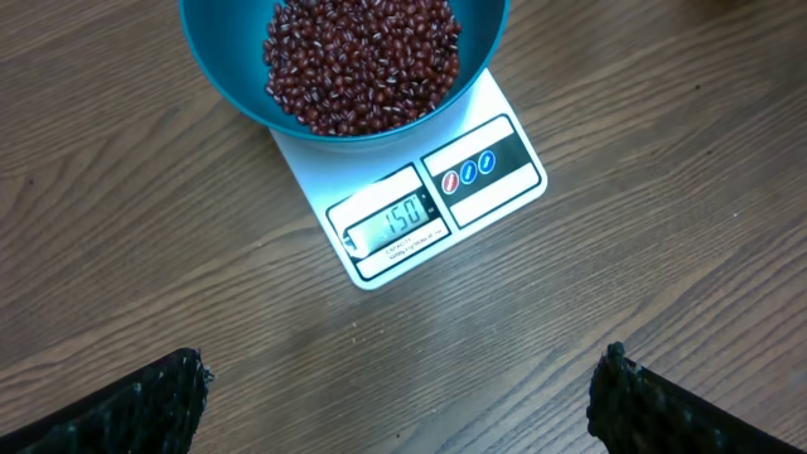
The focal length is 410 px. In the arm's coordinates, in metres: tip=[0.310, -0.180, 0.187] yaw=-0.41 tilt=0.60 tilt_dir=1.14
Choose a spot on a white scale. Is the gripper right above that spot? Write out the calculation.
White scale: pixel (506, 177)
Going straight down, the gripper lands at: (399, 314)
Offset right in the image ≈ 0.072 m
Offset up in the image ≈ 0.095 m
Image right, in the arm's axes = (cos(yaw), sin(yaw)) = (cos(-0.41), sin(-0.41)) = (0.917, -0.399)
Image up, in the arm's axes = (-sin(yaw), cos(yaw)) = (0.399, 0.917)
Move = offset right × image right + offset up × image up = 0.072 × (0.917, -0.399) + 0.095 × (0.399, 0.917) = (0.104, 0.058) m
New position = tip + move = (0.310, -0.180) + (0.104, 0.058) = (0.414, -0.122) m
Length of the move = √(0.104² + 0.058²) = 0.119 m
Lined up (within 0.02 m)? 0.119 ≥ 0.02, so no
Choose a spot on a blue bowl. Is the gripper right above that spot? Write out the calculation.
Blue bowl: pixel (227, 87)
Going straight down, the gripper lands at: (399, 314)
Offset right in the image ≈ -0.087 m
Offset up in the image ≈ 0.118 m
Image right, in the arm's axes = (cos(yaw), sin(yaw)) = (cos(-0.41), sin(-0.41)) = (0.917, -0.399)
Image up, in the arm's axes = (-sin(yaw), cos(yaw)) = (0.399, 0.917)
Move = offset right × image right + offset up × image up = -0.087 × (0.917, -0.399) + 0.118 × (0.399, 0.917) = (-0.033, 0.143) m
New position = tip + move = (0.310, -0.180) + (-0.033, 0.143) = (0.277, -0.037) m
Length of the move = √((-0.033)² + 0.143²) = 0.147 m
Lined up (within 0.02 m)? 0.147 ≥ 0.02, so no
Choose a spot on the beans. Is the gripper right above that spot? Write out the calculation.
Beans: pixel (359, 57)
Going straight down, the gripper lands at: (399, 314)
Offset right in the image ≈ -0.026 m
Offset up in the image ≈ 0.159 m
Image right, in the arm's axes = (cos(yaw), sin(yaw)) = (cos(-0.41), sin(-0.41)) = (0.917, -0.399)
Image up, in the arm's axes = (-sin(yaw), cos(yaw)) = (0.399, 0.917)
Move = offset right × image right + offset up × image up = -0.026 × (0.917, -0.399) + 0.159 × (0.399, 0.917) = (0.040, 0.156) m
New position = tip + move = (0.310, -0.180) + (0.040, 0.156) = (0.350, -0.024) m
Length of the move = √(0.040² + 0.156²) = 0.161 m
Lined up (within 0.02 m)? 0.161 ≥ 0.02, so no
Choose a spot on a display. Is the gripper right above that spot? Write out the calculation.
Display: pixel (397, 223)
Going straight down, the gripper lands at: (399, 314)
Offset right in the image ≈ -0.002 m
Offset up in the image ≈ 0.061 m
Image right, in the arm's axes = (cos(yaw), sin(yaw)) = (cos(-0.41), sin(-0.41)) = (0.917, -0.399)
Image up, in the arm's axes = (-sin(yaw), cos(yaw)) = (0.399, 0.917)
Move = offset right × image right + offset up × image up = -0.002 × (0.917, -0.399) + 0.061 × (0.399, 0.917) = (0.023, 0.057) m
New position = tip + move = (0.310, -0.180) + (0.023, 0.057) = (0.333, -0.123) m
Length of the move = √(0.023² + 0.057²) = 0.061 m
Lined up (within 0.02 m)? 0.061 ≥ 0.02, so no
